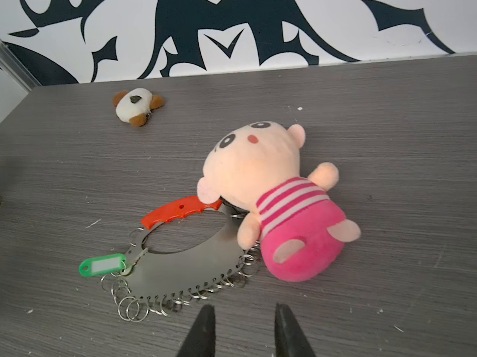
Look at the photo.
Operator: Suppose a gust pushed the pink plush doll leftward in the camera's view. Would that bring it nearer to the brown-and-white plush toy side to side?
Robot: yes
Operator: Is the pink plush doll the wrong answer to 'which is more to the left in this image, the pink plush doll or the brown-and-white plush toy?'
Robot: yes
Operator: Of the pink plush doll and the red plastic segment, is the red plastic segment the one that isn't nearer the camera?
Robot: yes
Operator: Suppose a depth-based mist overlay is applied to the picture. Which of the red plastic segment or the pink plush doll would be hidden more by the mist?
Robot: the red plastic segment
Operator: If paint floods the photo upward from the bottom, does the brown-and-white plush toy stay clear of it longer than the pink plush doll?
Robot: yes
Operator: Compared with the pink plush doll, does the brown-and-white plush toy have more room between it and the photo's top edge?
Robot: no
